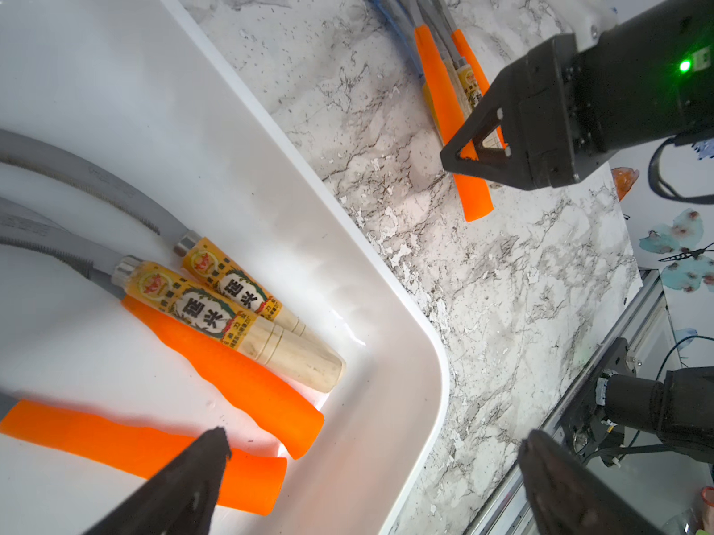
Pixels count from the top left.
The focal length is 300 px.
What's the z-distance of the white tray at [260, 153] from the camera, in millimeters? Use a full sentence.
The range from the camera to the white tray at [260, 153] is 173 mm.

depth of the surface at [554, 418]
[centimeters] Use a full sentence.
The surface at [554, 418] lies at roughly 37.7 cm from the camera.

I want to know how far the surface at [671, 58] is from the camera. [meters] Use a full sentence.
Measured from the camera, the surface at [671, 58] is 0.115 m away.

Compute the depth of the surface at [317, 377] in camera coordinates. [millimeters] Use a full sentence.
The estimated depth of the surface at [317, 377] from the camera is 190 mm.

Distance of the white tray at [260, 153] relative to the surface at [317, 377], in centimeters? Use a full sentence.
The real-world distance between the surface at [317, 377] and the white tray at [260, 153] is approximately 13.0 cm.

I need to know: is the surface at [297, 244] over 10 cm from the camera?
yes

